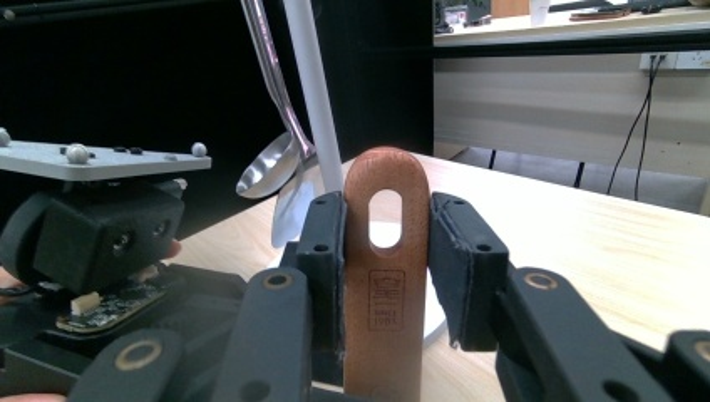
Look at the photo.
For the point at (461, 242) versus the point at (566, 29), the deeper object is the point at (566, 29).
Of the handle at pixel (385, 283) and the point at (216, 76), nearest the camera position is the handle at pixel (385, 283).
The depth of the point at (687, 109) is 109.7cm.
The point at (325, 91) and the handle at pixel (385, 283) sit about 21.5cm from each other.
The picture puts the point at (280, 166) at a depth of 29.5cm.
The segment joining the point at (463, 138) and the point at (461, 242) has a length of 175.8cm.
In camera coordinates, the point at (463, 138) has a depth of 173.6cm.
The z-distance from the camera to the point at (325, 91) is 28.2cm.
